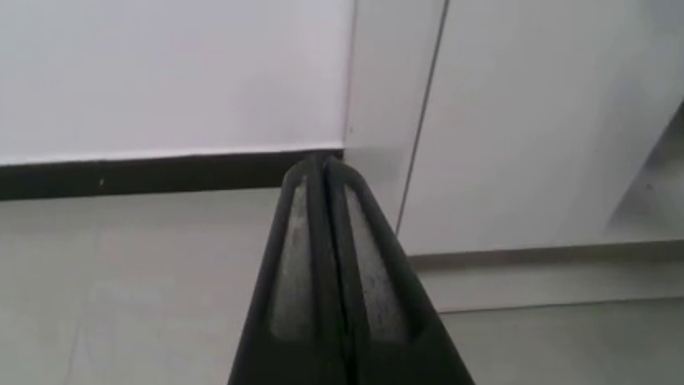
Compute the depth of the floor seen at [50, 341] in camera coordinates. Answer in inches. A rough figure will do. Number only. 27
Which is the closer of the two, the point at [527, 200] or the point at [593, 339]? point at [527, 200]
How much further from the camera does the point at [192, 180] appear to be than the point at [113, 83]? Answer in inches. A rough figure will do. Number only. 5
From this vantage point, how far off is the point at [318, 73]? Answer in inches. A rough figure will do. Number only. 32
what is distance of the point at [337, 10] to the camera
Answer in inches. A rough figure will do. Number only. 29
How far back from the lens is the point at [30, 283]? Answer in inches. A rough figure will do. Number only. 29
